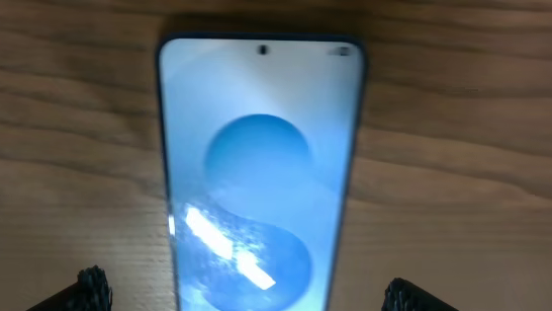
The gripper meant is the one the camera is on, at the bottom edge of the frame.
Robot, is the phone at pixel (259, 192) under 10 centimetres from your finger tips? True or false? true
